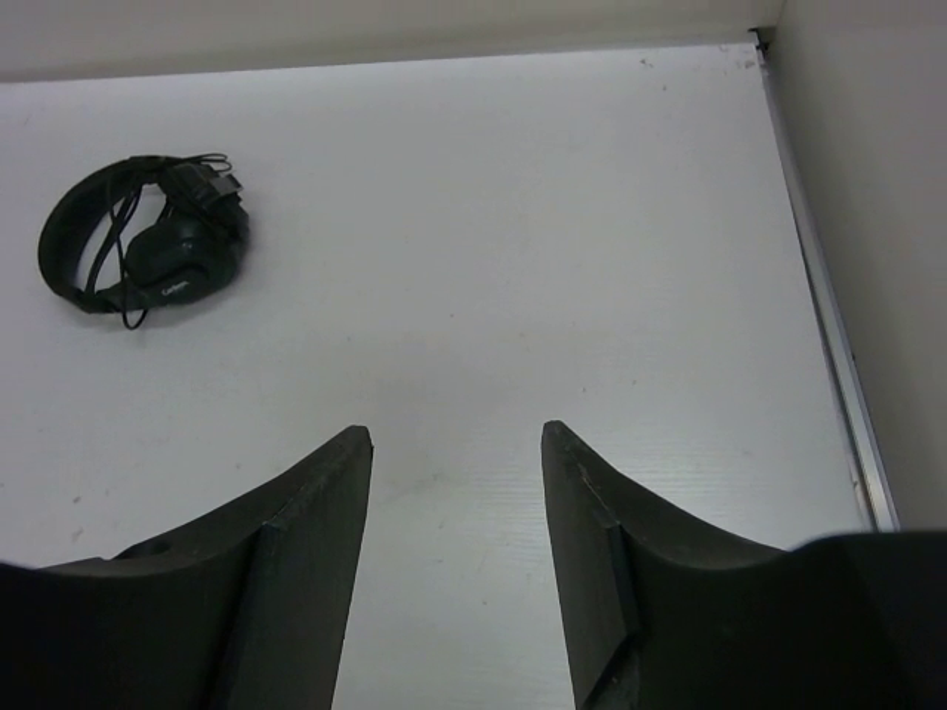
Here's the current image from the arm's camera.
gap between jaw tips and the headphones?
approx. 0.411 m

